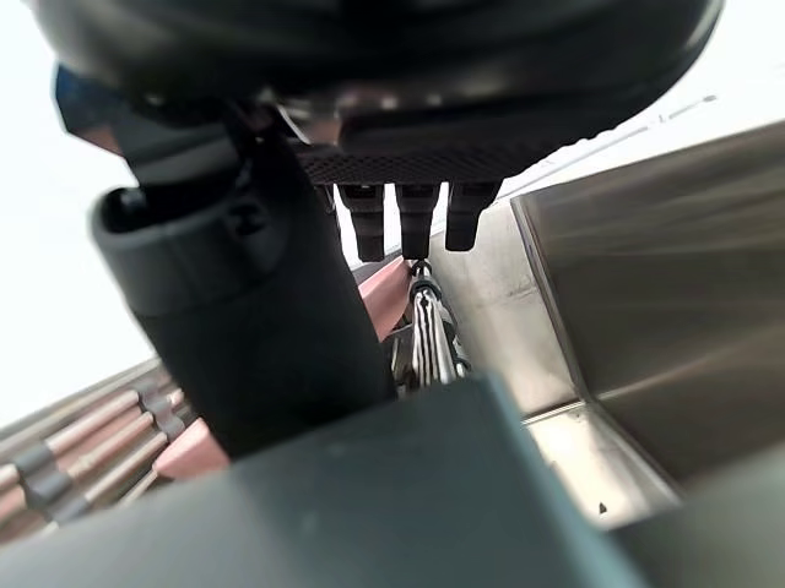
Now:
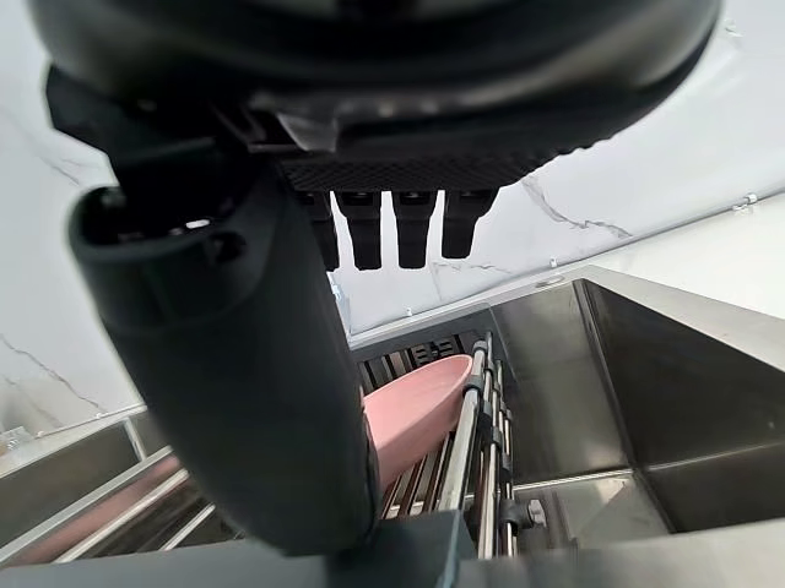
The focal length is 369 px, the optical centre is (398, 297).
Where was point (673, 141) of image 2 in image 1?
hidden
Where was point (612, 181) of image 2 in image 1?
hidden
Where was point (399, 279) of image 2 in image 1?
hidden
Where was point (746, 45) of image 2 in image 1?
out of view
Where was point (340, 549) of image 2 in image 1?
moved
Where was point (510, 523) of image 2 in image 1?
hidden
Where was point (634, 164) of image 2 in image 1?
hidden
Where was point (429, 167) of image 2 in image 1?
on the gripper
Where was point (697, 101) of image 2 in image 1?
hidden
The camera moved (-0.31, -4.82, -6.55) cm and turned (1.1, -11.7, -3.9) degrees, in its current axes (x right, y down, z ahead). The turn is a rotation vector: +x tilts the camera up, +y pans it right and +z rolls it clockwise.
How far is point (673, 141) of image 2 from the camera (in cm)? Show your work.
Same point in image 1: hidden, so can't triangulate
Depth by eye: about 42.5 cm
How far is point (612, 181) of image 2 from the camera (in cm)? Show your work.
Same point in image 1: hidden, so can't triangulate
Depth by eye: about 45.0 cm
